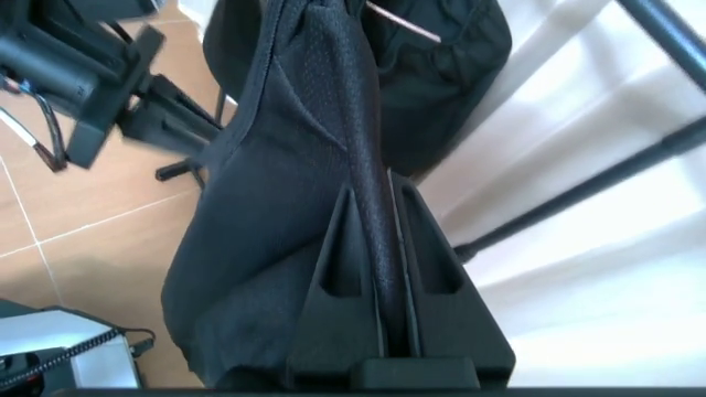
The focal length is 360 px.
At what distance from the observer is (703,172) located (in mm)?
445

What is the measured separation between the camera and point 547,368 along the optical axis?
88.4cm

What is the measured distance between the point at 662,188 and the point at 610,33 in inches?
8.85

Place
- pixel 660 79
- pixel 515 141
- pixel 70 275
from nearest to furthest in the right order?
1. pixel 660 79
2. pixel 515 141
3. pixel 70 275

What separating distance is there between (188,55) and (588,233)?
1.488 metres

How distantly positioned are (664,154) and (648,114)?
7.97 inches

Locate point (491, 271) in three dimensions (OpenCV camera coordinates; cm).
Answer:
(32.6, 17.0, 83.0)

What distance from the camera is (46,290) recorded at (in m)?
0.894

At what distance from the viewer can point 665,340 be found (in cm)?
61.9

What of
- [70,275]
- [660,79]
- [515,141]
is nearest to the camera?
[660,79]

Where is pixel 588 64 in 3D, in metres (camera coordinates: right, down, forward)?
(0.332, -0.190, 0.493)

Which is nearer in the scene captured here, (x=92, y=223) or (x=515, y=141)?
(x=515, y=141)

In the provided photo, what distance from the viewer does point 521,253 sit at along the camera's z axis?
738mm

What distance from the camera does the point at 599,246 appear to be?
0.608 metres

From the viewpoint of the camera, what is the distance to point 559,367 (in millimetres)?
849

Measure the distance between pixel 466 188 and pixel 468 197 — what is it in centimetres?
2.9

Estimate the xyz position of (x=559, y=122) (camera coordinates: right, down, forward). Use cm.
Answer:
(33.2, -12.2, 56.3)

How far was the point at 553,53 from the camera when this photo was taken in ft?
1.686

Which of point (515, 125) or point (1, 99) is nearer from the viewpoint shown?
point (515, 125)

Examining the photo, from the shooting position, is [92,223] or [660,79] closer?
[660,79]

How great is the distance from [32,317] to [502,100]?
1.020 metres

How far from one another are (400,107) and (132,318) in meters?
0.907

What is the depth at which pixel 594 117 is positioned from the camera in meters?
0.523
